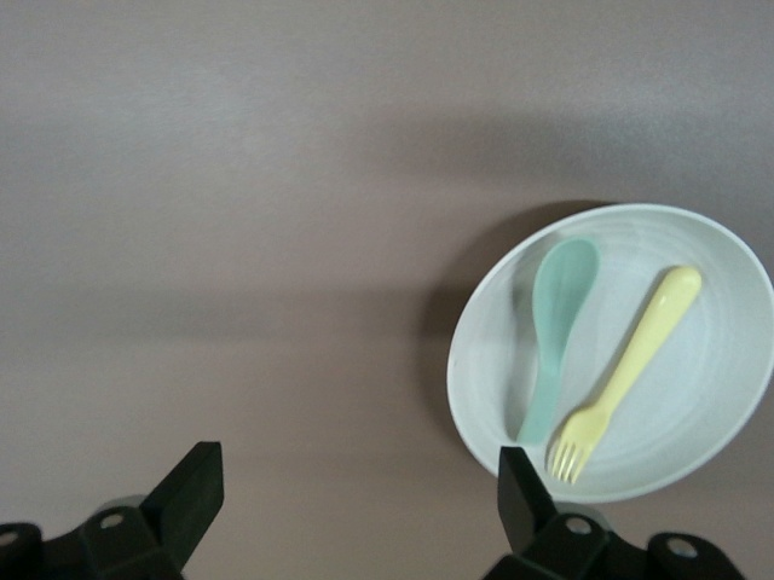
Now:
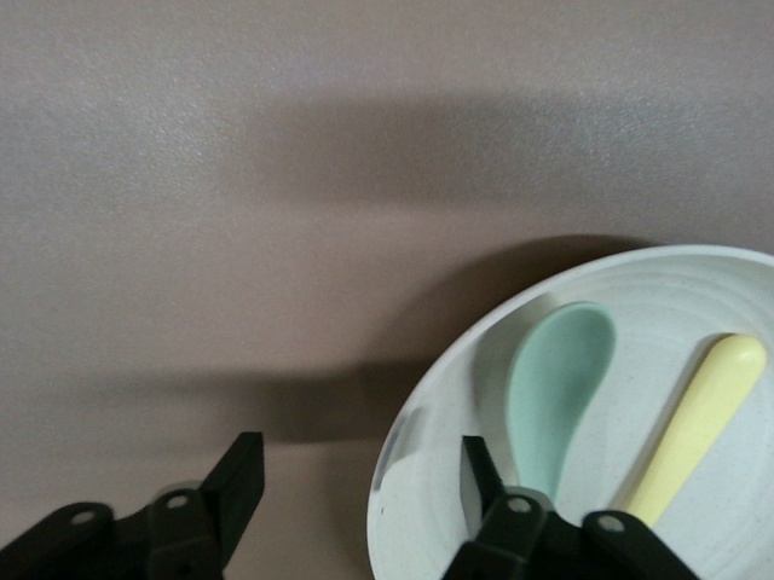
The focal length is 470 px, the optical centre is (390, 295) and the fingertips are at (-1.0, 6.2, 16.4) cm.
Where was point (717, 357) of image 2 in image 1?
[670, 280]
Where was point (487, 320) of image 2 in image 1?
[518, 248]
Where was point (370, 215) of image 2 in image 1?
[447, 188]
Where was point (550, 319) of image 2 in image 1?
[557, 248]
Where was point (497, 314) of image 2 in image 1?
[524, 244]
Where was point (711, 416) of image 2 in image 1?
[665, 318]
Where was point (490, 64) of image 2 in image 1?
[531, 97]
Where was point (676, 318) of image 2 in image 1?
[643, 254]
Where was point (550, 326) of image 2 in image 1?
[558, 251]
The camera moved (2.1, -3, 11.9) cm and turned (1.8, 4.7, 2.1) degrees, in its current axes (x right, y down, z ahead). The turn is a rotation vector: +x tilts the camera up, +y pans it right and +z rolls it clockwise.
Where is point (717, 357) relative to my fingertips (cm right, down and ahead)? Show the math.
In image 1: (670, 280)
Lens distortion: small
Corrected for the turn = (670, 280) rotated by (-1.8, -4.7, -2.1) degrees = (619, 286)
Parallax in x = 619 − 717 = -98 px
Pixels from centre = 619 − 390 = 229 px
Depth = (focal length × move right − pixels from centre × move ahead) / parallax = (470 × 2.1 − 229 × 11.9) / (-98) = (987 − 2725.1) / (-98) = -1738.1 / (-98) = 17.7 cm
Right of the camera = (x − centre x) × depth / focal length = (717 − 390) × 17.7 / 470 = 12.3 cm
Down from the camera = (y − centre y) × depth / focal length = (357 − 295) × 17.7 / 470 = 2.3 cm
From the fingertips = (right, down, depth) − fingertips = (12.3, 2.3, 17.7) − (-1.0, 6.2, 16.4) = (13.3, -3.9, 1.3) cm
Would closing now pinch that exact spot? no
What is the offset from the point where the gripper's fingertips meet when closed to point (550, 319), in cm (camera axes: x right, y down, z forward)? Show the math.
In image 1: (557, 248)
Lens distortion: small
Corrected for the turn = (557, 248) rotated by (-1.8, -4.7, -2.1) degrees = (513, 259)
Parallax in y = 259 − 319 = -60 px
Pixels from centre = 259 − 295 = -36 px
Depth = (focal length × move down − pixels from centre × move ahead) / parallax = (470 × (-3) − (-36) × 11.9) / (-60) = (-1410 − (-428.4)) / (-60) = -981.6 / (-60) = 16.4 cm
Right of the camera = (x − centre x) × depth / focal length = (550 − 390) × 16.4 / 470 = 5.6 cm
Down from the camera = (y − centre y) × depth / focal length = (319 − 295) × 16.4 / 470 = 0.8 cm
From the fingertips = (right, down, depth) − fingertips = (5.6, 0.8, 16.4) − (-1.0, 6.2, 16.4) = (6.6, -5.4, 0.0) cm
Would closing now pinch that exact spot? no
